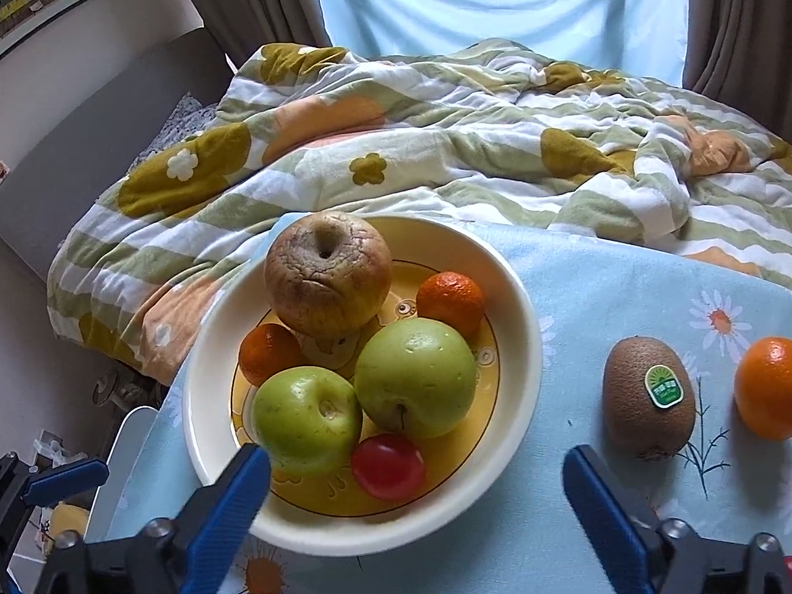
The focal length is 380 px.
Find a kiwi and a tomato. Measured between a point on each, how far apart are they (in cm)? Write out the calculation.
Kiwi: at (644, 429), depth ~ 14.2 cm
Tomato: at (387, 462), depth ~ 15.5 cm
Gap across the image ~ 11.5 cm
Depth gap = 15.5 - 14.2 = 1.3 cm
Distance = sqrt(gap across the image**2 + depth gap**2) = sqrt(11.5**2 + 1.3**2) = 11.6 cm
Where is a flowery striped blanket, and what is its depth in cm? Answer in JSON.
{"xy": [488, 132], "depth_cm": 57.4}
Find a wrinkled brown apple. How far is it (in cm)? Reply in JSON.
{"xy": [329, 264], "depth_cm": 17.7}
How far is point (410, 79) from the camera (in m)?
0.65
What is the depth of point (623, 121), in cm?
59.9
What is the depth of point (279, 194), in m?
0.61
